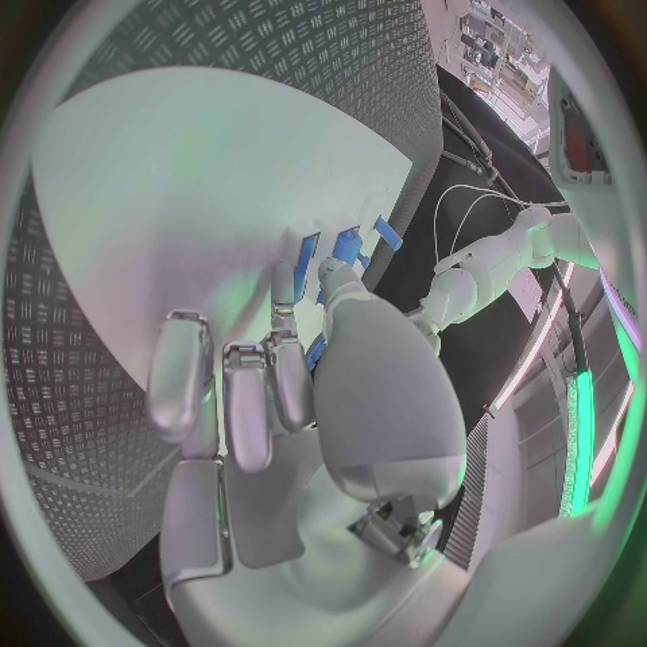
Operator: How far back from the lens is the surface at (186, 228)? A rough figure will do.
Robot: Estimated at 0.06 m.
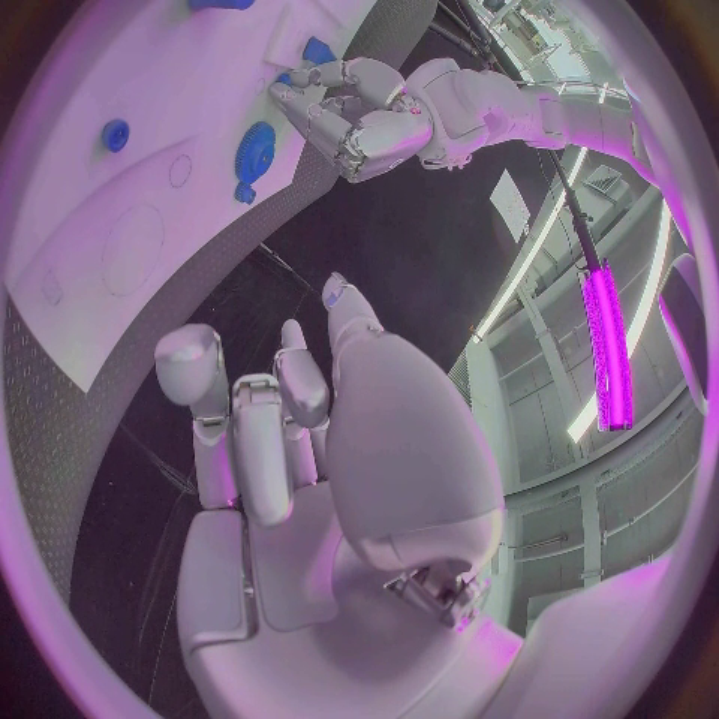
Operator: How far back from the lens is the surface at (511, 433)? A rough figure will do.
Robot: Estimated at 2.15 m.
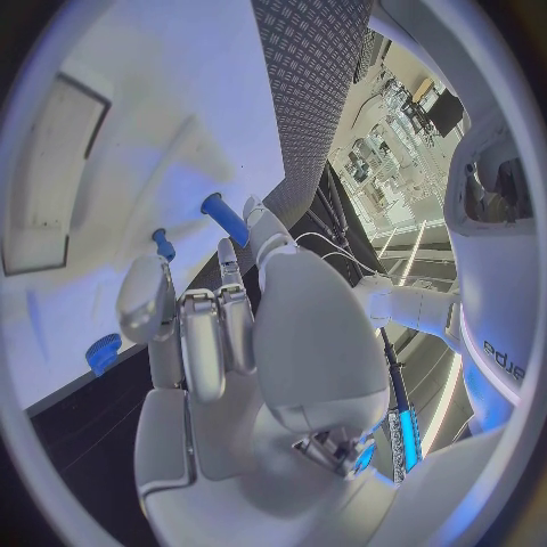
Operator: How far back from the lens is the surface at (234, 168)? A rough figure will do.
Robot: Estimated at 0.12 m.
